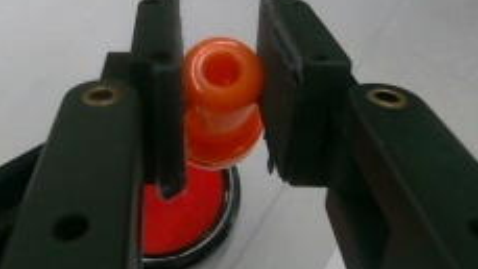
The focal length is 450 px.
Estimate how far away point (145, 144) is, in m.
0.08
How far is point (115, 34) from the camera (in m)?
0.23
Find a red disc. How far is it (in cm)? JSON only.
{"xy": [182, 217], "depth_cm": 16.5}
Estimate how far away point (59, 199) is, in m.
0.05
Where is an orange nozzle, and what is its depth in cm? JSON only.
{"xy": [222, 67], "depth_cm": 10.1}
